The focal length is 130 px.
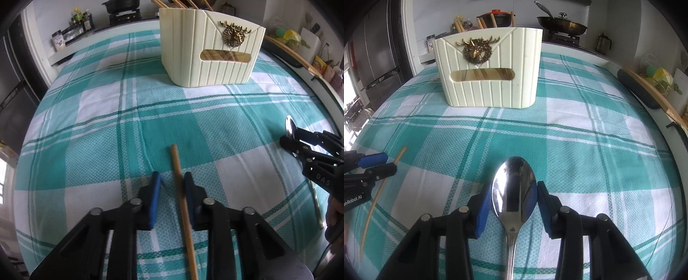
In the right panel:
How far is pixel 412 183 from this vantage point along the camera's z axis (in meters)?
0.122

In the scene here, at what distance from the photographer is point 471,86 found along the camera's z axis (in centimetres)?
17.6

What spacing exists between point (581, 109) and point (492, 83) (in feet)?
0.521

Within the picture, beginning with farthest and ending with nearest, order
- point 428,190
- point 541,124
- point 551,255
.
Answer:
1. point 541,124
2. point 428,190
3. point 551,255

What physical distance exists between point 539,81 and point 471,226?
0.996ft

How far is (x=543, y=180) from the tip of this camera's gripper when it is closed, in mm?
30

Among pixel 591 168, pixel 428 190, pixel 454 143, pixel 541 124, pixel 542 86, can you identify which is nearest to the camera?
pixel 428 190

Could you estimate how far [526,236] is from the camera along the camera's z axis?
0.321ft

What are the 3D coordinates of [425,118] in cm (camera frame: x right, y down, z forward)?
(-15.7, -5.4, 19.4)

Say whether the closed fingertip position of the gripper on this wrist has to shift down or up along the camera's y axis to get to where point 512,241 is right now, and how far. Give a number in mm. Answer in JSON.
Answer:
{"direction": "down", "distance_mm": 40}

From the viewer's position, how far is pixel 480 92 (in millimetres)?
184

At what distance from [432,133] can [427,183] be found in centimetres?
8.4

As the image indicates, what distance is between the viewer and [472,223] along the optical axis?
0.070 m

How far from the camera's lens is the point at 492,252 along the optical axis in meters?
0.087

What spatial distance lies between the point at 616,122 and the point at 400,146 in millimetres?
389

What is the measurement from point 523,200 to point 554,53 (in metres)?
0.625

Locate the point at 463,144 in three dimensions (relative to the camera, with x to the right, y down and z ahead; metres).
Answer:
(-0.064, -0.006, 0.158)

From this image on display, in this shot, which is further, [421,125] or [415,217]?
[421,125]

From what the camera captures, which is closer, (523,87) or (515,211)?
(515,211)

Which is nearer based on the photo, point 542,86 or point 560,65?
point 542,86

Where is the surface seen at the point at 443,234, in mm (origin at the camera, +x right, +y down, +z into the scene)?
(-46, 55, 63)

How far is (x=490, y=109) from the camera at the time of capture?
0.665 feet

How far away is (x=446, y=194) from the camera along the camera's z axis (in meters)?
0.118

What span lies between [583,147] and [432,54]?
841mm

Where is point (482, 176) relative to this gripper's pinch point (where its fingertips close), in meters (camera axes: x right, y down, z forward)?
(-0.034, -0.008, 0.004)

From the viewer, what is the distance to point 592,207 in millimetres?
110

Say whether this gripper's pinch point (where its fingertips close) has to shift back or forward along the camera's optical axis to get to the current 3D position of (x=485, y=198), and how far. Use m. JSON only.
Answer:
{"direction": "back", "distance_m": 0.038}
